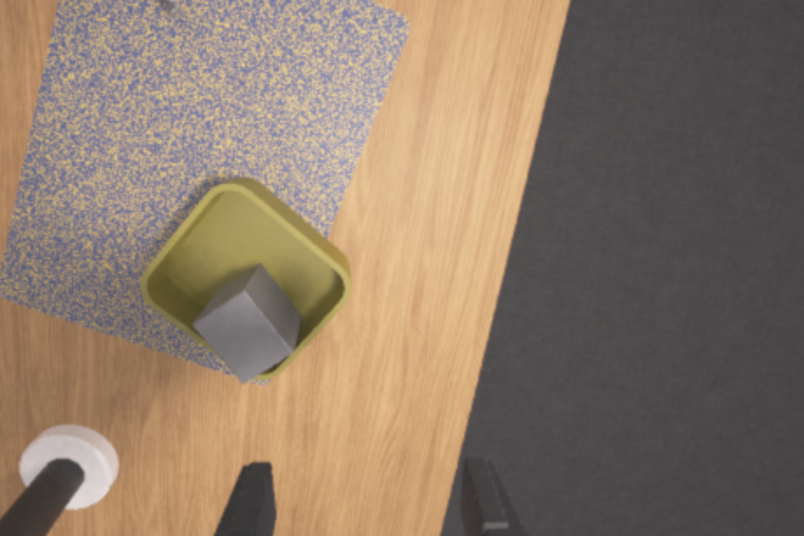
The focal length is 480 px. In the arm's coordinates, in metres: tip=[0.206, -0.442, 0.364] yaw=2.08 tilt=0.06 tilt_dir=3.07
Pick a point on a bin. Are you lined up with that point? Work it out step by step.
Bin: at (239, 251)
Going straight down, the gripper lands at: (353, 249)
Error right in the image ≈ -0.106 m
Error up in the image ≈ 0.002 m
Image right, in the arm's axes = (cos(yaw), sin(yaw)) = (cos(2.08), sin(2.08)) = (-0.487, 0.873)
Image up, in the arm's axes = (-sin(yaw), cos(yaw)) = (-0.873, -0.487)
Move = error right × image right + error up × image up = -0.106 × (-0.487, 0.873) + 0.002 × (-0.873, -0.487) = (0.050, -0.094) m
Target = tip + move = (0.206, -0.442) + (0.050, -0.094) = (0.256, -0.536) m
Length of the move = √(0.050² + (-0.094)²) = 0.106 m
Lined up (within 0.02 m)? 0.106 ≥ 0.02, so no
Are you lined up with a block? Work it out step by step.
Block: at (251, 324)
Going straight down, the gripper lands at: (353, 249)
Error right in the image ≈ -0.083 m
Error up in the image ≈ -0.037 m
Image right, in the arm's axes = (cos(yaw), sin(yaw)) = (cos(2.08), sin(2.08)) = (-0.487, 0.873)
Image up, in the arm's axes = (-sin(yaw), cos(yaw)) = (-0.873, -0.487)
Move = error right × image right + error up × image up = -0.083 × (-0.487, 0.873) + (-0.037) × (-0.873, -0.487) = (0.073, -0.054) m
Target = tip + move = (0.206, -0.442) + (0.073, -0.054) = (0.279, -0.496) m
Length of the move = √(0.073² + (-0.054)²) = 0.091 m
Lined up (within 0.02 m)? 0.091 ≥ 0.02, so no
